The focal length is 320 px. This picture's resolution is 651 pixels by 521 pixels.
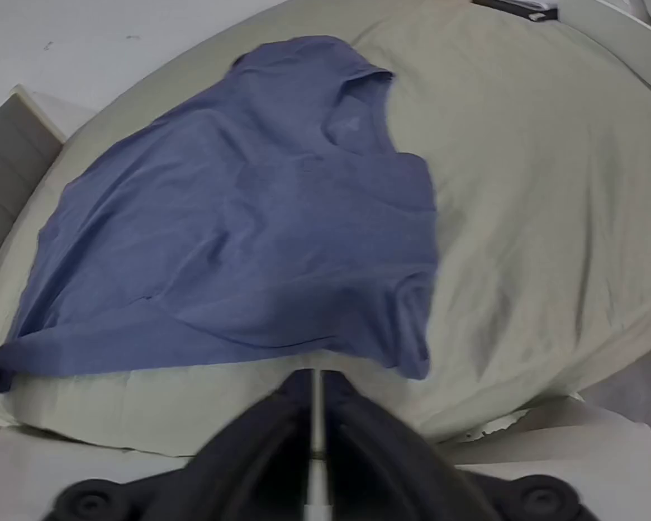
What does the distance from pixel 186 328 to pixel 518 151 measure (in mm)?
286

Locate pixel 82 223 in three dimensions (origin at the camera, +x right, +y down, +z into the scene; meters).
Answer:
(-0.374, -0.052, 0.395)

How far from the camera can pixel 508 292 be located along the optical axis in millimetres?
167

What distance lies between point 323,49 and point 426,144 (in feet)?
0.799

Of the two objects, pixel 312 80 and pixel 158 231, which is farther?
pixel 312 80

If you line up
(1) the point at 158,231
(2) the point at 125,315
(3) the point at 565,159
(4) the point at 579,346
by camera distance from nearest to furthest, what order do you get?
(4) the point at 579,346
(3) the point at 565,159
(2) the point at 125,315
(1) the point at 158,231

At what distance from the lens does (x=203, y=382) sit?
0.203 m

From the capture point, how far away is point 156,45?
0.883 m

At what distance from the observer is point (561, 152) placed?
0.648 ft

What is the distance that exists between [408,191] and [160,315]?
20.8 cm

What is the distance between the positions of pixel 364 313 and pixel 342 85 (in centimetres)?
27.2

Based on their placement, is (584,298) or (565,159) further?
(565,159)

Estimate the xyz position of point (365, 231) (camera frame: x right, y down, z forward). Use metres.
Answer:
(0.027, -0.019, 0.210)

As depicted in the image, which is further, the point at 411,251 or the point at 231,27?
the point at 231,27

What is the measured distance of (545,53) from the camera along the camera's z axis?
10.41 inches

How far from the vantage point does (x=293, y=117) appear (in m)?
0.323

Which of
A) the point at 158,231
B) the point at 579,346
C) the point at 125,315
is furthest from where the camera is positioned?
the point at 158,231

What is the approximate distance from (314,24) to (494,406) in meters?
0.688

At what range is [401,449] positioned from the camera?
6.4cm

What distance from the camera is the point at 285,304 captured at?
19.7 cm

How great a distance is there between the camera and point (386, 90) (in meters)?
0.309

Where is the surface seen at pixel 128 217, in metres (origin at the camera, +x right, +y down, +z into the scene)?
(-0.249, -0.051, 0.350)

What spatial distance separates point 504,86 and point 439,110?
0.263 feet
